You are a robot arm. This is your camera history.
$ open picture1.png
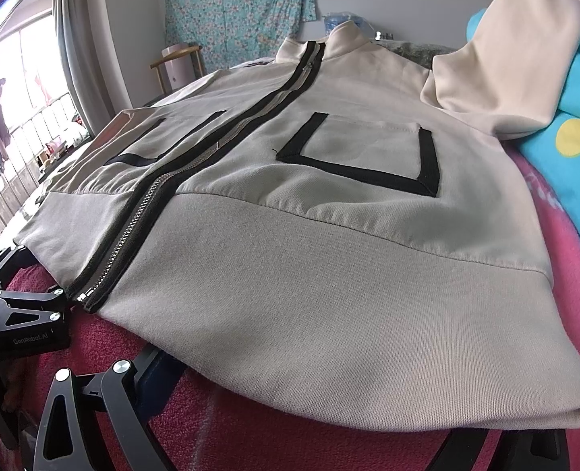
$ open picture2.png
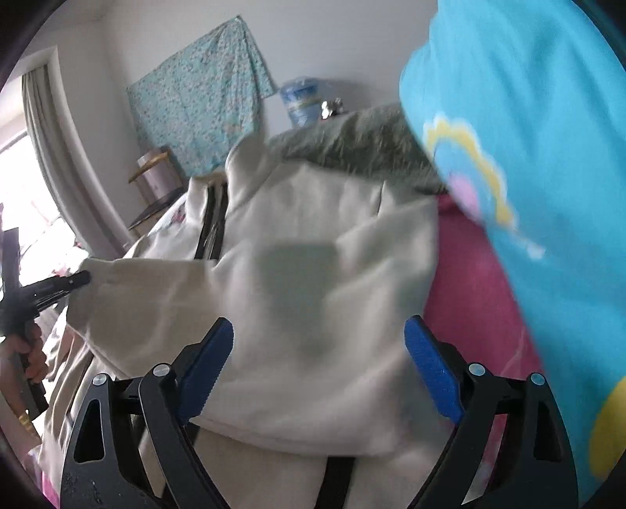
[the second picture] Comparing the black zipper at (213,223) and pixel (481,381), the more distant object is the black zipper at (213,223).
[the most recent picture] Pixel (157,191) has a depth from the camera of 1.59 m.
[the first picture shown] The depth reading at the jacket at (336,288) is 0.10 m.
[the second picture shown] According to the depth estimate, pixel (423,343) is 0.09 m from the camera.
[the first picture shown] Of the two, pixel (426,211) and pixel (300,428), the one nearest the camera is pixel (300,428).
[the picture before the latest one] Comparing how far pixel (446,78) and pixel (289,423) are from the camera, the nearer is pixel (289,423).
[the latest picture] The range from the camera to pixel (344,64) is 1.13 m.
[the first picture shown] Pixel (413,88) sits 0.30 m from the camera.
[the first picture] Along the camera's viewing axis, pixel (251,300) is 0.10 m out.
